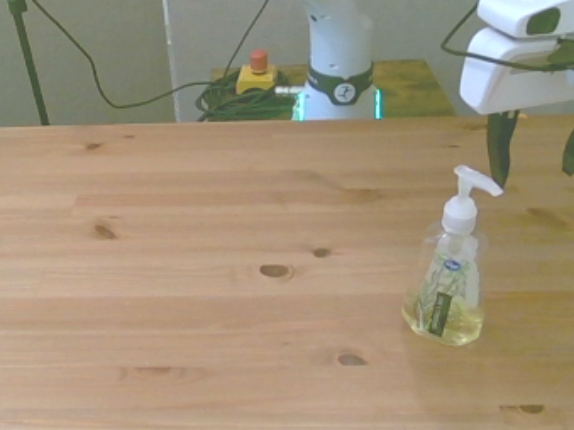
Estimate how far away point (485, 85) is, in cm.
61.7
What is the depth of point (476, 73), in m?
0.623
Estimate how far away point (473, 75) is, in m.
0.628
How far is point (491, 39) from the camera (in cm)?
60.9
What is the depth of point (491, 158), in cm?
70.1
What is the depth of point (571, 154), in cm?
71.5
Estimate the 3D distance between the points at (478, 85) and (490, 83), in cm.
1.1
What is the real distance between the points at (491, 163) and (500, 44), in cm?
15.3
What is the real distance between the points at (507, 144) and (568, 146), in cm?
9.6
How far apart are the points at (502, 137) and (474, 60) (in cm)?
9.3
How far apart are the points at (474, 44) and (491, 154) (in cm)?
13.2
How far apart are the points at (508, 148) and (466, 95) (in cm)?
8.1
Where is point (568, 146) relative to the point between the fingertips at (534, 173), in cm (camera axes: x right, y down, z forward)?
3.7, -2.9, 0.1
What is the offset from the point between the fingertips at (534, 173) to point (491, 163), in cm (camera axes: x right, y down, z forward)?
-5.1, -1.1, -1.3
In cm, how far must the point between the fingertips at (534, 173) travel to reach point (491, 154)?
5.9
